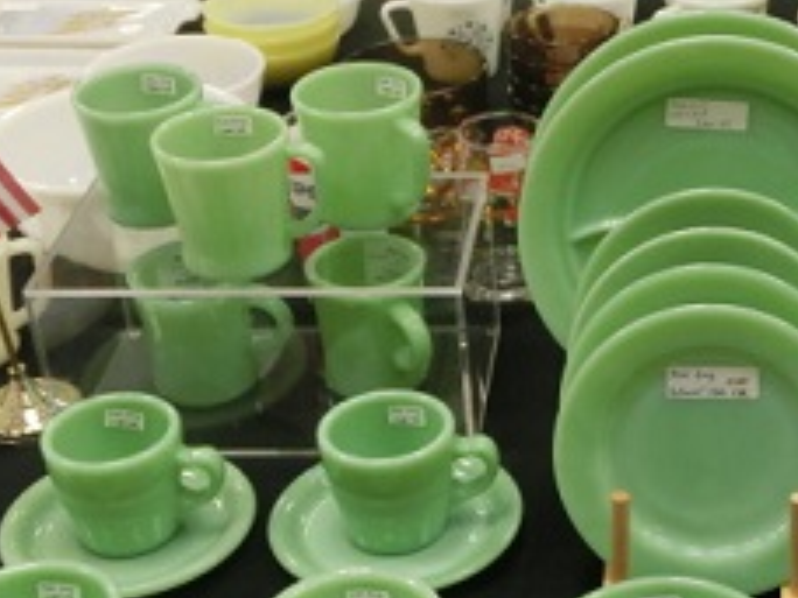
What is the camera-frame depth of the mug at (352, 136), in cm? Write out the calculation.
Edges: (360, 61), (360, 231)
Actual size across the view ≈ 10.8 cm
Size in the image = 231 - 61 = 170 px
Focal length ≈ 1720 px
Distance from the camera = focal length · actual size / size in the image = 1720 · 10.8 / 170 = 109.3 cm
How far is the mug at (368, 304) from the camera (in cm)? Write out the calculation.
Edges: (367, 232), (367, 392)
Actual size across the view ≈ 10.6 cm
Size in the image = 392 - 232 = 160 px
Distance from the camera = focal length · actual size / size in the image = 1720 · 10.6 / 160 = 114.0 cm
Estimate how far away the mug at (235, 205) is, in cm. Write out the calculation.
Edges: (235, 105), (235, 284)
Actual size across the view ≈ 11.2 cm
Size in the image = 284 - 105 = 179 px
Distance from the camera = focal length · actual size / size in the image = 1720 · 11.2 / 179 = 107.6 cm
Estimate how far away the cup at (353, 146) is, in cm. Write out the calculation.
Edges: (360, 61), (360, 230)
Actual size across the view ≈ 10.7 cm
Size in the image = 230 - 61 = 169 px
Distance from the camera = focal length · actual size / size in the image = 1720 · 10.7 / 169 = 108.9 cm
